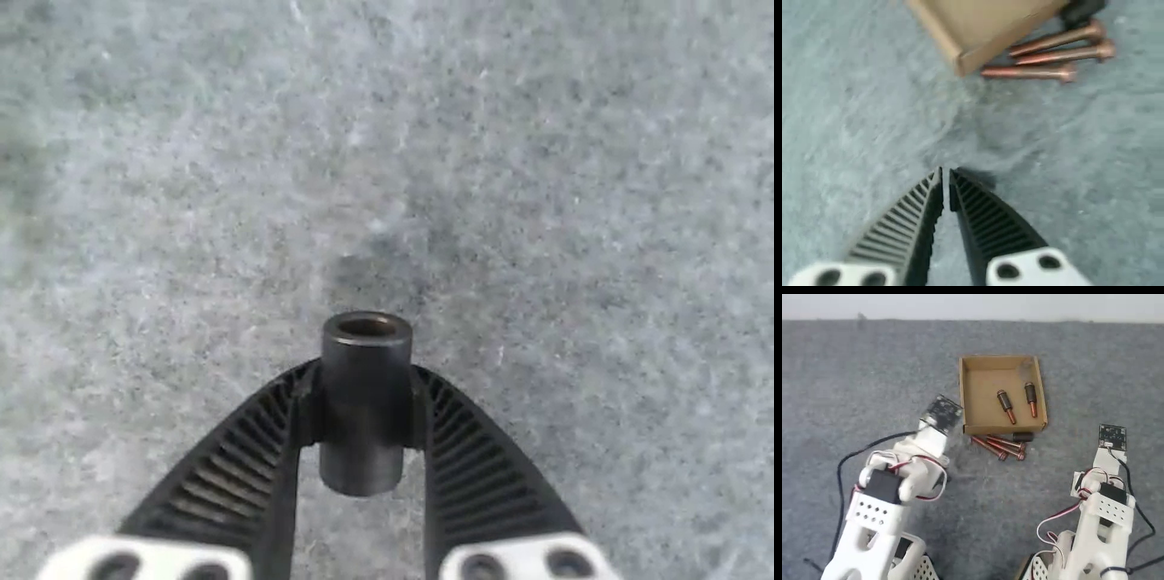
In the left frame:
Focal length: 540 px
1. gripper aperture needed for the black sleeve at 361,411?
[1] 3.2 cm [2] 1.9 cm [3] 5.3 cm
2
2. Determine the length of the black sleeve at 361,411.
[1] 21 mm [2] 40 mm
2
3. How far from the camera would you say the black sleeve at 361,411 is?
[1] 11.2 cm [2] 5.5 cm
1
